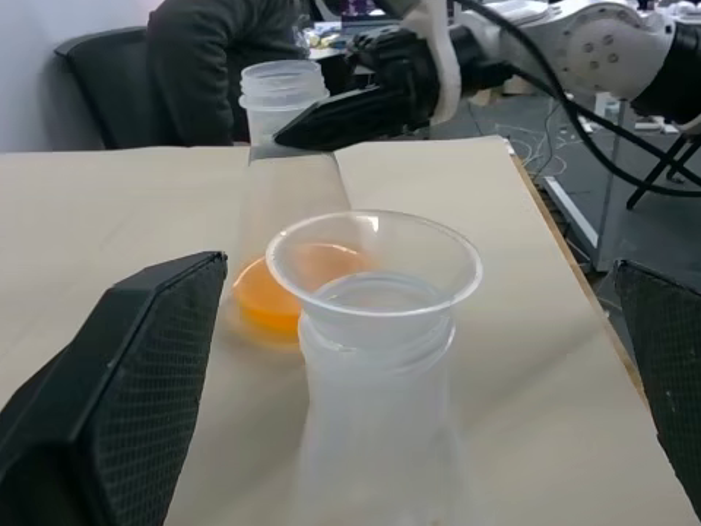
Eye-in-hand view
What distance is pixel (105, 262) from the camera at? 44.2 cm
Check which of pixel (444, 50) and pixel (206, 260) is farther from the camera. pixel (444, 50)
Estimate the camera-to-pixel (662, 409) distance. 8.3 cm
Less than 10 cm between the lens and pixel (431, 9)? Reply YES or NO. NO
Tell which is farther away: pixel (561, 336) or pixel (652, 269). pixel (561, 336)
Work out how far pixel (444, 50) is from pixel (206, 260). 23.2 cm
